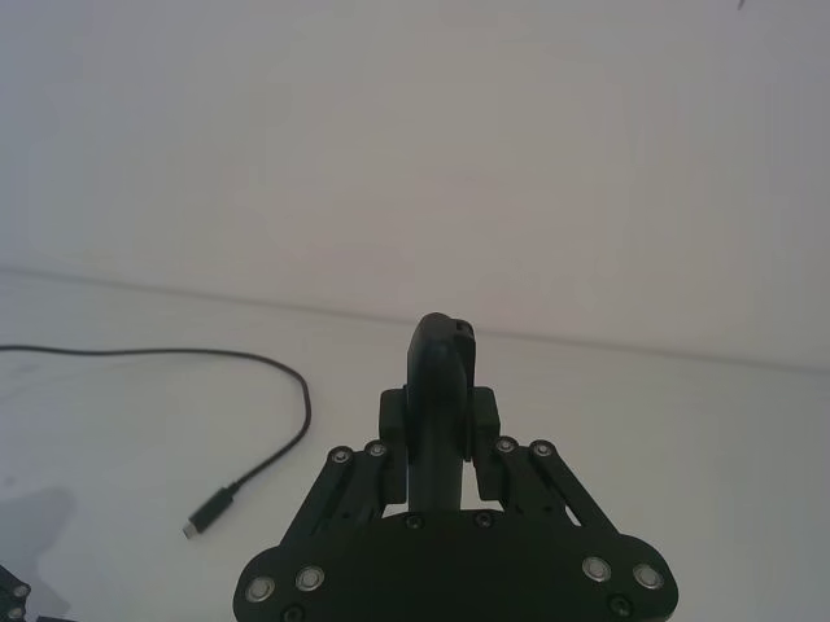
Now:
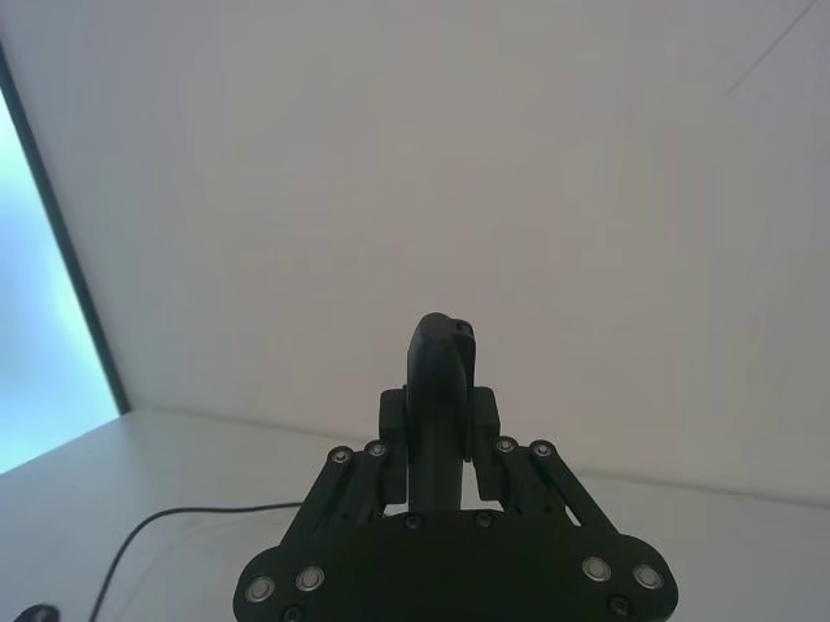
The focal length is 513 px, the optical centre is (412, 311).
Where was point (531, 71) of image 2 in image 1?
out of view
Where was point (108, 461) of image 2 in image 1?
out of view
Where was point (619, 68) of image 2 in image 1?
out of view
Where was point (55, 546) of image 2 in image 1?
out of view
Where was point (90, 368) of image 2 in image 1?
out of view
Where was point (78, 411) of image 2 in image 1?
out of view
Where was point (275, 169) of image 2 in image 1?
out of view
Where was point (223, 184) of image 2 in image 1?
out of view
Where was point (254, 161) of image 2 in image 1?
out of view
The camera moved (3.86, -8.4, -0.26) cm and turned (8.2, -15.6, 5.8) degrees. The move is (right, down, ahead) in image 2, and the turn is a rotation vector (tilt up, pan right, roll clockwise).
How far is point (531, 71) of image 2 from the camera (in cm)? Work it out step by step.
Same point in image 1: out of view, so can't triangulate
Depth ~ 41.8 cm
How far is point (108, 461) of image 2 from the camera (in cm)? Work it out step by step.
Same point in image 1: out of view, so can't triangulate
Depth ~ 66.8 cm
